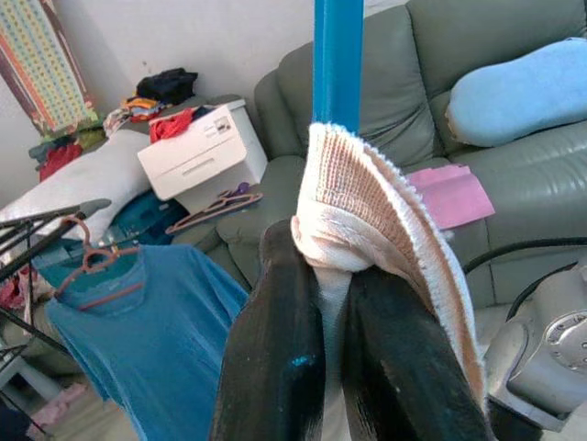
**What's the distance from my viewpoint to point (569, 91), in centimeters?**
around 106.5 cm

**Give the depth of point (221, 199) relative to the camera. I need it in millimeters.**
around 1194 mm

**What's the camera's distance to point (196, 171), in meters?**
around 1.161 m

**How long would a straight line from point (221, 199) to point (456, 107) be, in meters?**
around 0.812 m

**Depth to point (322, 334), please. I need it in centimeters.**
around 6.0 cm

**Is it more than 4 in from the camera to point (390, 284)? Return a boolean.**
false

